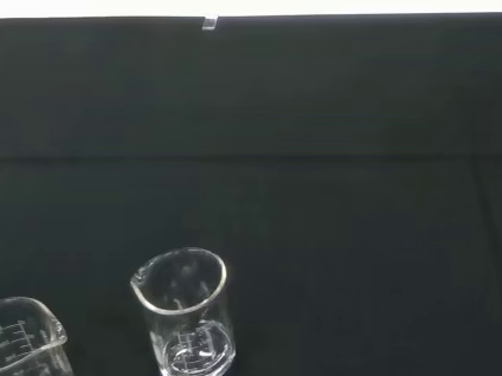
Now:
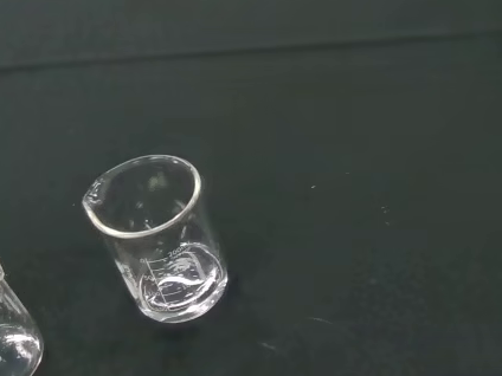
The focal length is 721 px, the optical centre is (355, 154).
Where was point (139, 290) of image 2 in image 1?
[166, 357]
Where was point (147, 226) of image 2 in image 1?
[179, 305]
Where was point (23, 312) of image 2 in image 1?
[68, 371]
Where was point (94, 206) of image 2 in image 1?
[139, 286]
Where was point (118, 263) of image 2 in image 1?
[153, 334]
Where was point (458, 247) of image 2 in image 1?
[426, 338]
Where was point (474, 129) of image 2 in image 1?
[444, 238]
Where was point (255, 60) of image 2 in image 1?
[264, 164]
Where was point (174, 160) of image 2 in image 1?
[207, 253]
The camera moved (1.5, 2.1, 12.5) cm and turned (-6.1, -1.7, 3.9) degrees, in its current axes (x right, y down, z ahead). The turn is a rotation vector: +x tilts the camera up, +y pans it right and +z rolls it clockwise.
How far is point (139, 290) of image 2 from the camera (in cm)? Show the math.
Match in image 1: (166, 357)
Lens distortion: small
Corrected for the turn = (166, 357) rotated by (6.1, 1.7, -3.9) degrees = (204, 286)
Parallax in x = 204 − 139 = 65 px
Pixels from centre = 204 − 355 = -151 px
Depth = (focal length × move right − pixels from centre × move ahead) / parallax = (721 × 1.5 − (-151) × 12.5) / 65 = (1081.5 − (-1887.5)) / 65 = 2969 / 65 = 45.7 cm
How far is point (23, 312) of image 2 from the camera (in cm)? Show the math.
Match in image 1: (68, 371)
Lens distortion: small
Corrected for the turn = (68, 371) rotated by (6.1, 1.7, -3.9) degrees = (112, 305)
Parallax in x = 112 − 23 = 89 px
Pixels from centre = 112 − 355 = -243 px
Depth = (focal length × move right − pixels from centre × move ahead) / parallax = (721 × 1.5 − (-243) × 12.5) / 89 = (1081.5 − (-3037.5)) / 89 = 4119 / 89 = 46.3 cm
